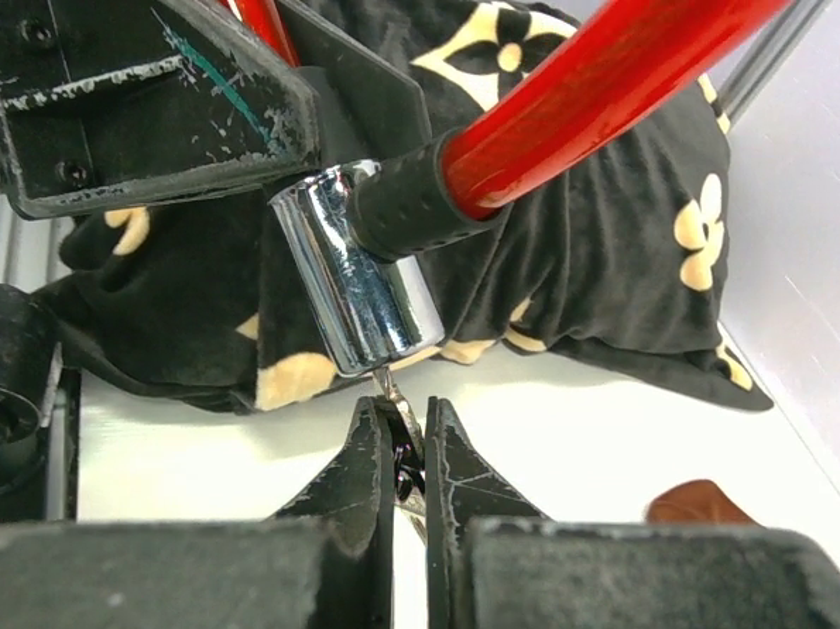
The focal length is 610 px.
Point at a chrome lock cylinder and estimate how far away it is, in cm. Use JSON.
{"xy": [370, 284], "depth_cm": 12.0}
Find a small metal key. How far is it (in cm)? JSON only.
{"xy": [393, 397], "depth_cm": 13.4}
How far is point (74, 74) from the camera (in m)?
0.13
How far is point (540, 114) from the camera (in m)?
0.08
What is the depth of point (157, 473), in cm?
43.4
